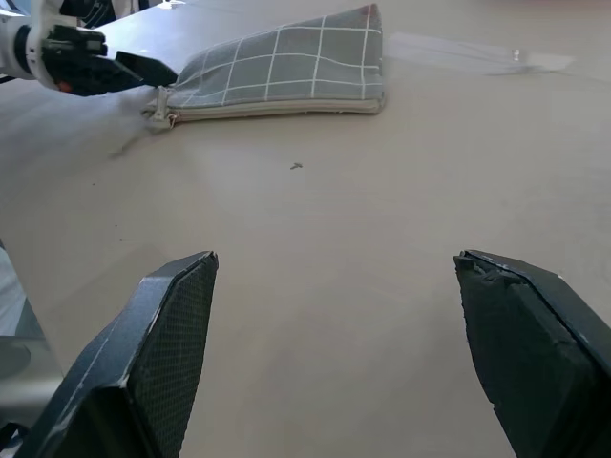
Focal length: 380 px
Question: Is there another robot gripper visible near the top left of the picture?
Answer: Yes, a dark gripper reaches in from the top left.

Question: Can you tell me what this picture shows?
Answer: Two dark gripper fingers are spread open over a pale tabletop, with a grey grid-patterned zip pouch farther back and another robot gripper at its left end.

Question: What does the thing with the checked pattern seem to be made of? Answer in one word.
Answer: Fabric

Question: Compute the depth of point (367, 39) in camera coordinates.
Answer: About 313 mm

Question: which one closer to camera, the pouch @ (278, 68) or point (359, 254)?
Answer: Point (359, 254)

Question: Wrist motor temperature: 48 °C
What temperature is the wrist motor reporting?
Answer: The wrist motor is reporting 48 °C.

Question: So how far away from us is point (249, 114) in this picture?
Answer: About 319 mm

